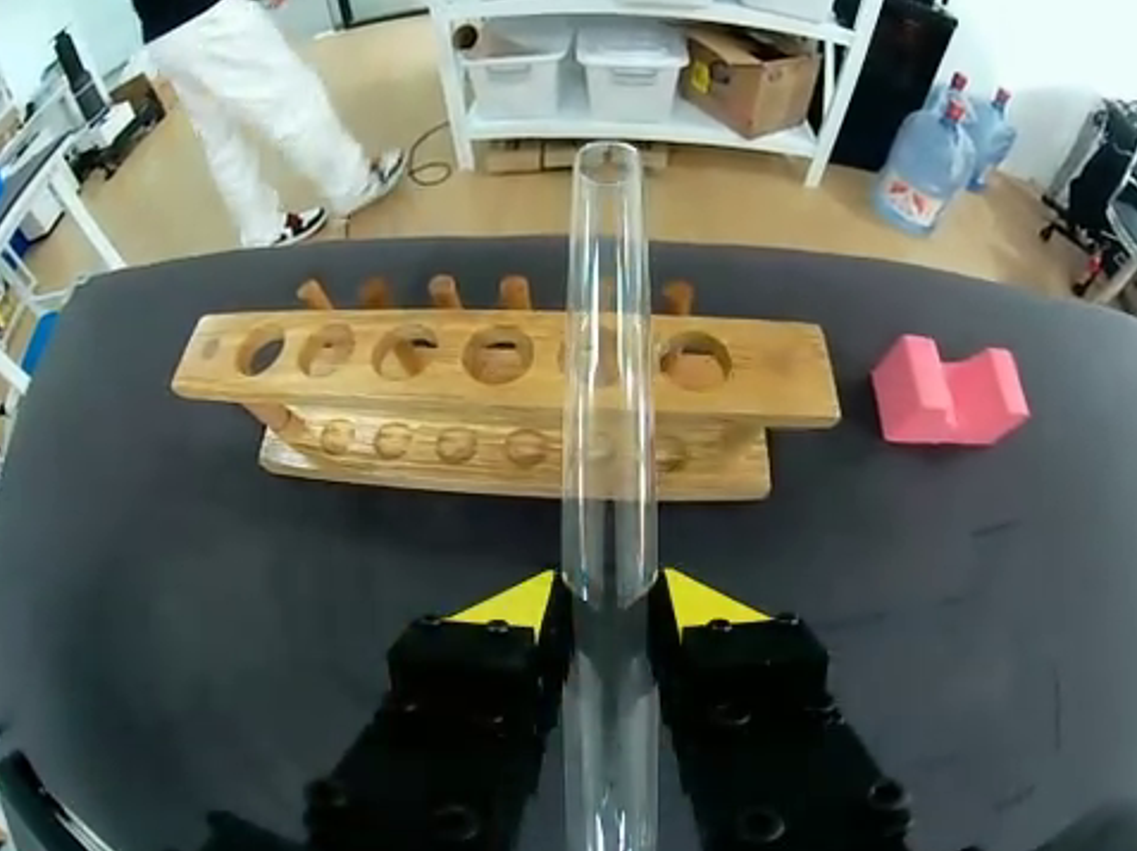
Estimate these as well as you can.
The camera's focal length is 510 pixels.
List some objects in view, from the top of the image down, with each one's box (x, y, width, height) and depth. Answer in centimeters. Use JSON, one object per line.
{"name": "white plastic storage bin", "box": [577, 21, 112, 101], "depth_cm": 117.3}
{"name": "white plastic storage bin", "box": [460, 21, 112, 98], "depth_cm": 118.2}
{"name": "cardboard box", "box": [679, 26, 141, 112], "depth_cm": 117.9}
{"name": "white metal shelf", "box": [467, 79, 351, 78], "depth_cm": 135.9}
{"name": "blue water jug", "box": [968, 88, 50, 103], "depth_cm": 134.6}
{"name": "blue water jug", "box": [875, 98, 100, 136], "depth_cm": 121.6}
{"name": "wooden test tube rack", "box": [172, 286, 667, 215], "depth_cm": 14.0}
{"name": "pink foam block", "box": [872, 336, 158, 110], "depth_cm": 22.0}

